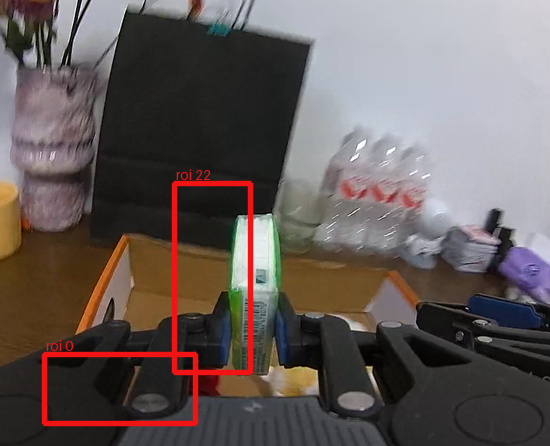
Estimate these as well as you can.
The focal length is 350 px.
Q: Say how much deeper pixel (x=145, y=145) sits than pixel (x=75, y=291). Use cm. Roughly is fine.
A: 7
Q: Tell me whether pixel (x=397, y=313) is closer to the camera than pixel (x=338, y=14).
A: yes
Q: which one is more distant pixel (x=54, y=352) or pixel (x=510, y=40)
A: pixel (x=510, y=40)
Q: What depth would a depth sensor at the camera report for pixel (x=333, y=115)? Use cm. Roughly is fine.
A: 58
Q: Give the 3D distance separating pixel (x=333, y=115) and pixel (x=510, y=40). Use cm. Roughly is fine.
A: 48
